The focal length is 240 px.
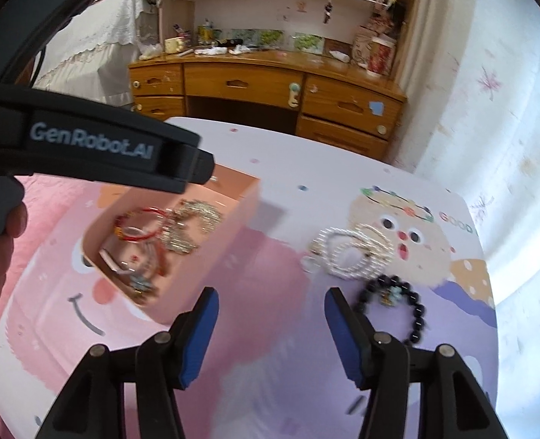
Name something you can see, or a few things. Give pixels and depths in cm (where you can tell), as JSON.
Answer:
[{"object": "black round-bead bracelet", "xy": [400, 308]}, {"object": "cartoon-printed pastel tabletop", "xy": [271, 369], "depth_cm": 16.7}]

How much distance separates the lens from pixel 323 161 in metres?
0.37

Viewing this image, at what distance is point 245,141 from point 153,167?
1.153 feet

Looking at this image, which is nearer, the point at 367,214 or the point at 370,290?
the point at 370,290

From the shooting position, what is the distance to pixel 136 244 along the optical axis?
235mm

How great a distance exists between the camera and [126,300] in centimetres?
19.3

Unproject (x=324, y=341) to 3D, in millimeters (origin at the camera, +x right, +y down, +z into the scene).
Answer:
(49, 109, 186)

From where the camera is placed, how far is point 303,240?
26.1cm

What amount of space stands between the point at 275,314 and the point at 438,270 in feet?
0.73

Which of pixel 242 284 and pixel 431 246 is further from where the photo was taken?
pixel 431 246

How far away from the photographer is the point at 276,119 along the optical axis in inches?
32.75

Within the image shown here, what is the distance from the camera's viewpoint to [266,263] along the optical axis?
0.24m

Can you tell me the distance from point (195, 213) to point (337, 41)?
3.913ft

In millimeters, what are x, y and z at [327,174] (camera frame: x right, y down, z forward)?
(89, -71, 349)

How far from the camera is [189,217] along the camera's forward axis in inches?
10.51

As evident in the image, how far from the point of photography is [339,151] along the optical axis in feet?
1.32

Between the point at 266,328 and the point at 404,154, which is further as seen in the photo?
the point at 404,154

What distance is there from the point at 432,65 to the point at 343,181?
1.682ft
